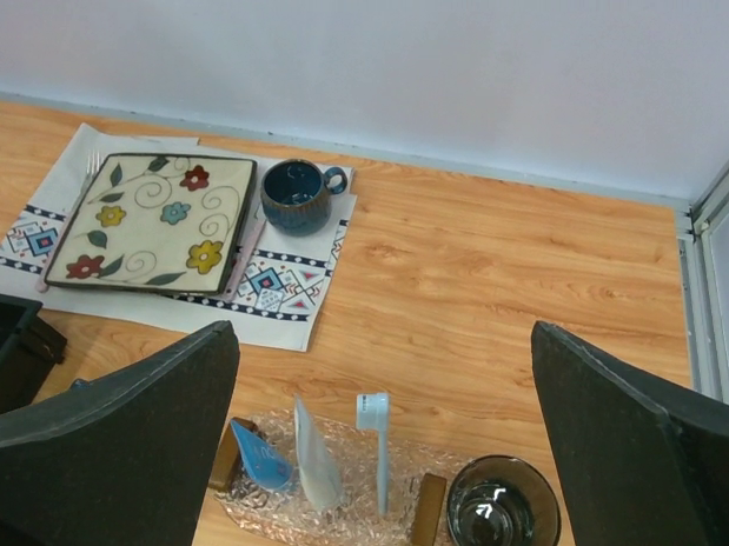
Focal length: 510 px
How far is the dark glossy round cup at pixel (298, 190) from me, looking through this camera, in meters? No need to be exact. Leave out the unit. 0.63
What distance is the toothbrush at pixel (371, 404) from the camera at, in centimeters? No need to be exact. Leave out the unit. 33
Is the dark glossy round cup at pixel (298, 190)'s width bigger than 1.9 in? Yes
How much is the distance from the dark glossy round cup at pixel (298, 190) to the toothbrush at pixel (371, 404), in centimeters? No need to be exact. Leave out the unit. 37
